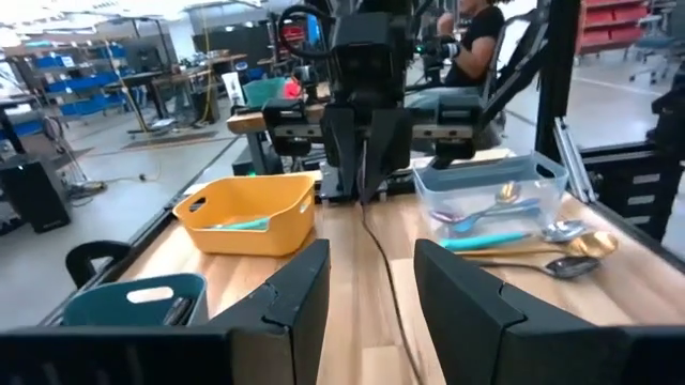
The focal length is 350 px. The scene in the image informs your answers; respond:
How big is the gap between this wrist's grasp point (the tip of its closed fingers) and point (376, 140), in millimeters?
170

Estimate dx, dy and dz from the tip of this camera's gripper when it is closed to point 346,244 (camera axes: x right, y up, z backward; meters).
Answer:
(-0.008, -0.056, -0.421)

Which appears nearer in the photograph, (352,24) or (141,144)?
(352,24)

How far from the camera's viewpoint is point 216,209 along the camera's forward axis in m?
0.629

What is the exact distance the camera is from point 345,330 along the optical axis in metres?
0.375

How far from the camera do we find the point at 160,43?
4836mm

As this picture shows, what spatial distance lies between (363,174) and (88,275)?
1.732 feet

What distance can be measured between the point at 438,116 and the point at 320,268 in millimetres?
230

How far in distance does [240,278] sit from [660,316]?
482mm

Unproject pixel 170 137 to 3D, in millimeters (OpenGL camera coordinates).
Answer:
(-2506, 836, -4972)

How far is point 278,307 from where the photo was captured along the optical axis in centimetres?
6.3

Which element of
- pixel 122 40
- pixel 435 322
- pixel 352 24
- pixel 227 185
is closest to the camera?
pixel 435 322

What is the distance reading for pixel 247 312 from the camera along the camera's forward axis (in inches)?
2.41

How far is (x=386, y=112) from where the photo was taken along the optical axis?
0.269m

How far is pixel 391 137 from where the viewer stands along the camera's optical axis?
26.6 centimetres

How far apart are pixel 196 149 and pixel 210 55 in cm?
154.7

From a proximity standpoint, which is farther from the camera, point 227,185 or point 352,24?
point 227,185

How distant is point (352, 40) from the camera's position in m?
0.252

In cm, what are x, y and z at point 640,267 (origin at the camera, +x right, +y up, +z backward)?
(34.6, -8.5, -40.1)

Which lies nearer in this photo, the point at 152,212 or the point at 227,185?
the point at 227,185

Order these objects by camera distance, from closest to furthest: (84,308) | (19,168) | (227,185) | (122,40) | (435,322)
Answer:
1. (435,322)
2. (84,308)
3. (227,185)
4. (19,168)
5. (122,40)

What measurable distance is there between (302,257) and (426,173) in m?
0.529

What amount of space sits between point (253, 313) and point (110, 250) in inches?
23.62

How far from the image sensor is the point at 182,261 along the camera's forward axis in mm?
544

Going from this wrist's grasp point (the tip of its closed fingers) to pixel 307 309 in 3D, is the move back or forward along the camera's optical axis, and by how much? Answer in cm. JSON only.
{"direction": "back", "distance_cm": 4.1}

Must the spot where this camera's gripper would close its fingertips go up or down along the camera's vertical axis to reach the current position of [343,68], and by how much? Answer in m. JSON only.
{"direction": "up", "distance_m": 0.120}

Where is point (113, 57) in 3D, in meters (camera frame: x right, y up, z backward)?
(-3.208, 1.923, -4.773)
